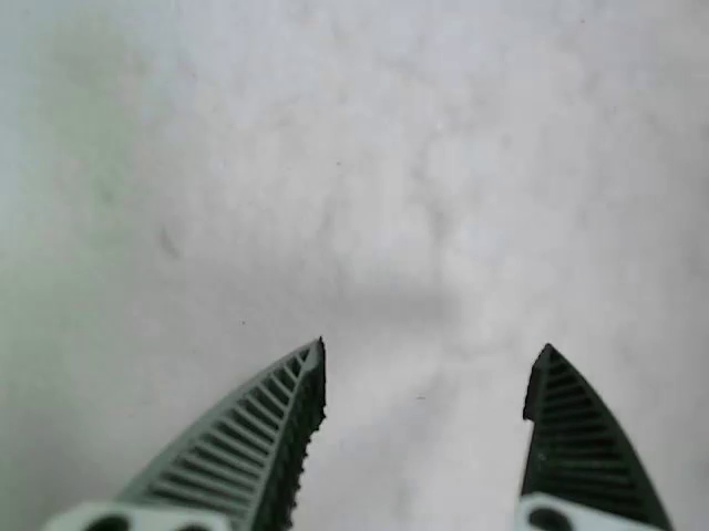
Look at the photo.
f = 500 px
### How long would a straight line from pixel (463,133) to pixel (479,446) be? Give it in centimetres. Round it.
9 centimetres

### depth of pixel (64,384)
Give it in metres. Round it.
0.16 metres

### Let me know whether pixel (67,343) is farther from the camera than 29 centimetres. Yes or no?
No

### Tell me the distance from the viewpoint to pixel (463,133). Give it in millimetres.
134 millimetres

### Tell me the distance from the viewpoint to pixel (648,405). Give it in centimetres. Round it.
14 centimetres

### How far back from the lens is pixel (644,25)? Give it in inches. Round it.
5 inches

